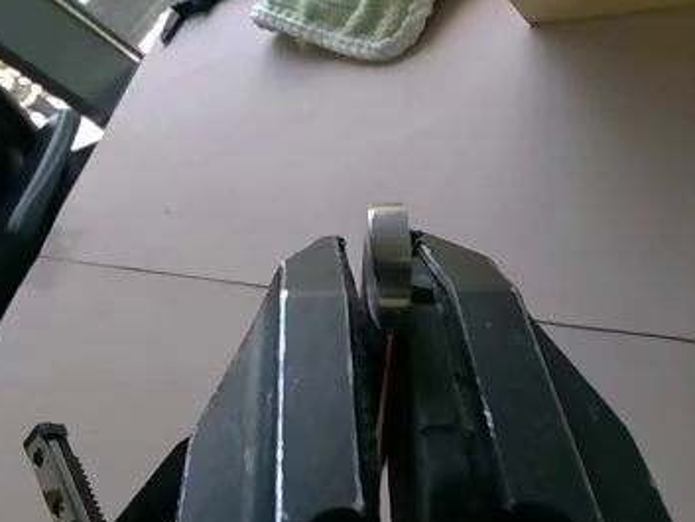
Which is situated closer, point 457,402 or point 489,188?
point 457,402

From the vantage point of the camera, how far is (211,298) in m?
0.449

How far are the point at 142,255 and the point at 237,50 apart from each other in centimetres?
17.5

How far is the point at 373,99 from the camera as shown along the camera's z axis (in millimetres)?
436

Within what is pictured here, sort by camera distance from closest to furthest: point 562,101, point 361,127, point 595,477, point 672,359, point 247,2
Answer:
point 595,477 < point 672,359 < point 562,101 < point 361,127 < point 247,2

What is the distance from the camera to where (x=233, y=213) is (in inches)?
18.76

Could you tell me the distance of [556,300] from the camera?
29.5 cm

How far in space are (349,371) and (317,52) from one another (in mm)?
453

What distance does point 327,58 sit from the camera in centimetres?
48.9

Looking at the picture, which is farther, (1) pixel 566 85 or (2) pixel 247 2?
(2) pixel 247 2

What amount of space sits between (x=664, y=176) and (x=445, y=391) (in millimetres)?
243

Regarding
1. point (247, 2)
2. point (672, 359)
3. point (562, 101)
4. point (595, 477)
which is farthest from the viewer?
point (247, 2)

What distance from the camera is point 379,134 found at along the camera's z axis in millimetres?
417

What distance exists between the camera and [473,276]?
0.083 metres

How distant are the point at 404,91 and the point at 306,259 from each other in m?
0.344

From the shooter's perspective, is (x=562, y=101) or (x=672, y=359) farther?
(x=562, y=101)

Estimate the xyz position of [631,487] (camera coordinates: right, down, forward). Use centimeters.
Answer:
(2.2, 1.8, 6.4)

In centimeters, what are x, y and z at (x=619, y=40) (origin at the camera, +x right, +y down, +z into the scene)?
(11.1, -9.1, 32.6)

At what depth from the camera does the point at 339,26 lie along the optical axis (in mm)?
467

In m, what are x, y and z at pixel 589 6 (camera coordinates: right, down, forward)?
(0.102, -0.107, 0.333)

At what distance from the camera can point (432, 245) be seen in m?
0.091

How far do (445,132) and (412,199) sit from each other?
37 mm

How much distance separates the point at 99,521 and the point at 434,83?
27.1 centimetres
